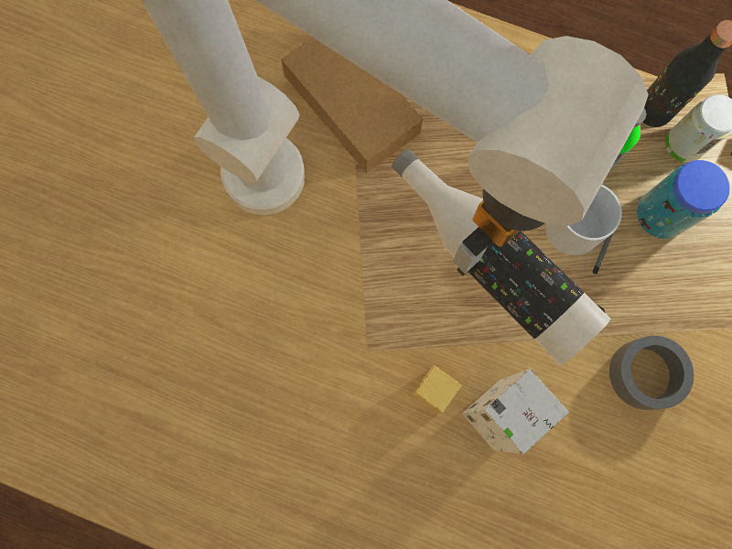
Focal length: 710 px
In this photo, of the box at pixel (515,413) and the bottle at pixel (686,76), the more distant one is the bottle.
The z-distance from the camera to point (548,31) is 217.2 centimetres.
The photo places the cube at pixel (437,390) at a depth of 99.0 centimetres.
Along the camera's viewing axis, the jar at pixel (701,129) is 102.3 centimetres out.
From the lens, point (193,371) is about 103.8 centimetres away.
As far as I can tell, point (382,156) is 108.8 centimetres from the camera.
